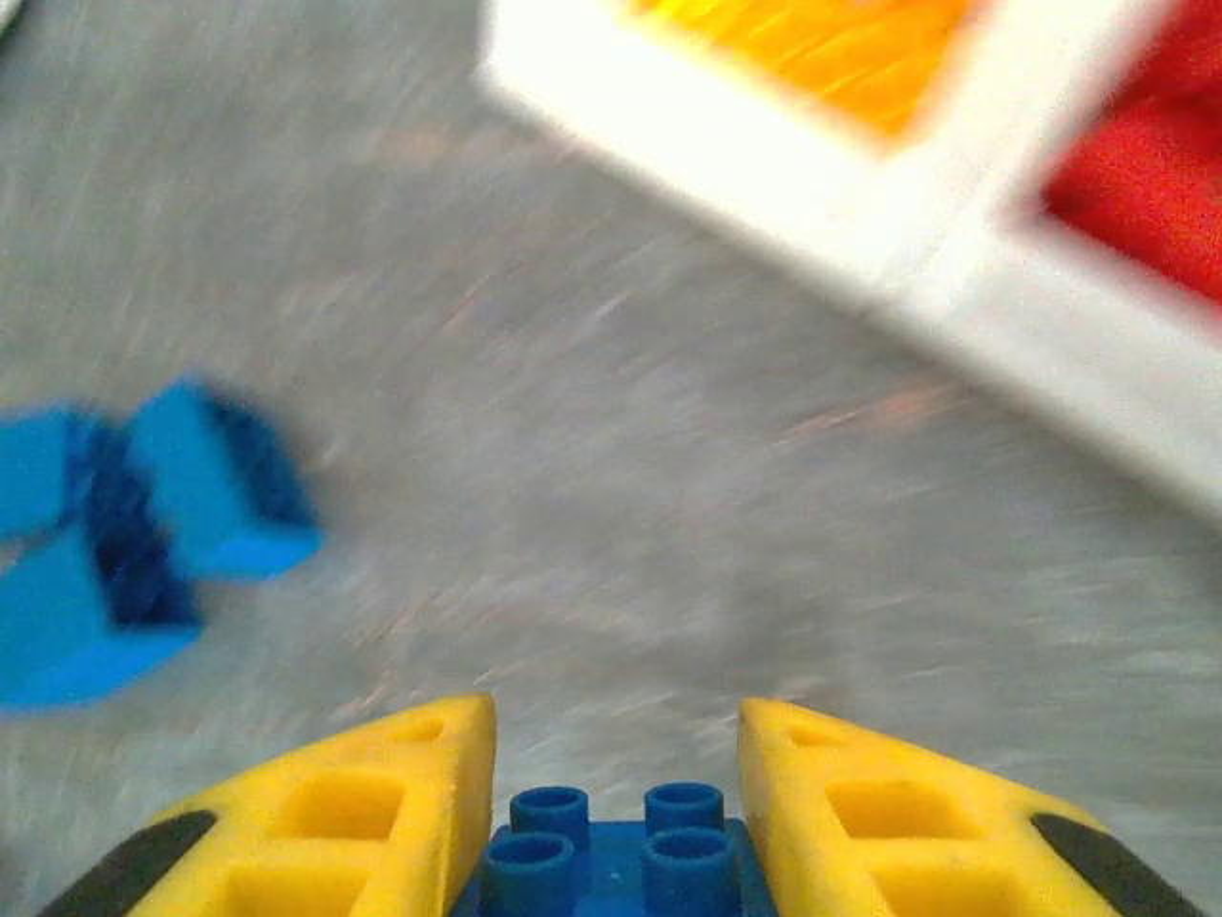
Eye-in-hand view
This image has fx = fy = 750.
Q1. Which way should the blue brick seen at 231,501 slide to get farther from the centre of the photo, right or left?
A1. left

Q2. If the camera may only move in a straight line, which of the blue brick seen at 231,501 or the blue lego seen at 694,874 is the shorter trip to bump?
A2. the blue lego

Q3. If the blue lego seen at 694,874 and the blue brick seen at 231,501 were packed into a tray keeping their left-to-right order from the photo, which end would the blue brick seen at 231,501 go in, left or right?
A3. left

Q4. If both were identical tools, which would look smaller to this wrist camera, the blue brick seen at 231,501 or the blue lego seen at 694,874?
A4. the blue brick

